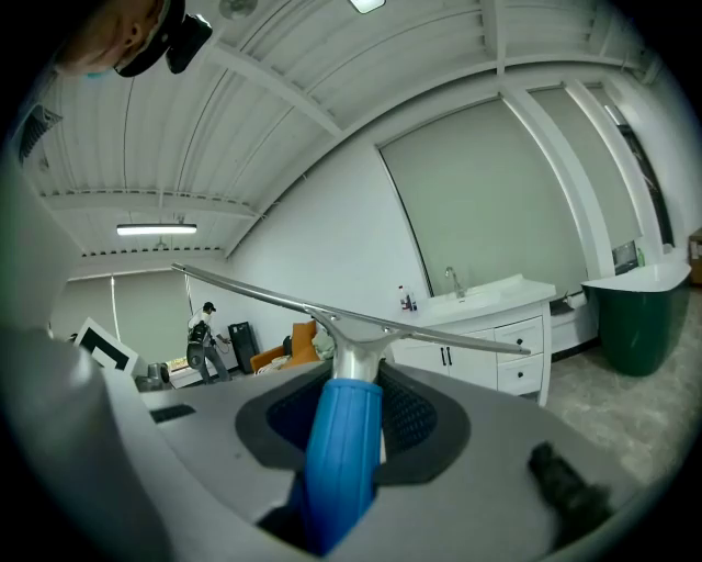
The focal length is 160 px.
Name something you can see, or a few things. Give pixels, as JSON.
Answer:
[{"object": "person", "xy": [203, 336]}, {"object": "blue handle", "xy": [341, 460]}, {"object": "blade", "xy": [351, 315]}]

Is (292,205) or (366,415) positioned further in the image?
(292,205)

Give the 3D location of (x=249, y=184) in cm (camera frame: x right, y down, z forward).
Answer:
(-156.1, -144.7, 206.1)

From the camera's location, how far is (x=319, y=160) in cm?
192.1

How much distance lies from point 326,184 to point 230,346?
370.3 centimetres

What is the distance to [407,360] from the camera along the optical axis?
3.369ft

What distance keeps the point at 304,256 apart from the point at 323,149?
53.80 inches

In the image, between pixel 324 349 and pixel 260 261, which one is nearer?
pixel 324 349

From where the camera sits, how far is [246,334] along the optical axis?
300.6 cm

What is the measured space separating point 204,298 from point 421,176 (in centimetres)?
449.2

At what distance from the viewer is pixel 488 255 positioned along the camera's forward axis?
1.220 metres

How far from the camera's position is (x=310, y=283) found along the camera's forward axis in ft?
7.004

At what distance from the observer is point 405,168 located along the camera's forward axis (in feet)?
5.003

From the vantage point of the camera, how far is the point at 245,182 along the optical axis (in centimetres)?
197.9

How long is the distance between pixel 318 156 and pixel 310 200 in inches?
22.44

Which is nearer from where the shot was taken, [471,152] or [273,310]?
[471,152]

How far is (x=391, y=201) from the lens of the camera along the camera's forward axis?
1.482 metres

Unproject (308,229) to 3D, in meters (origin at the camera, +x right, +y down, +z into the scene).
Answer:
(-0.581, -0.668, 2.094)
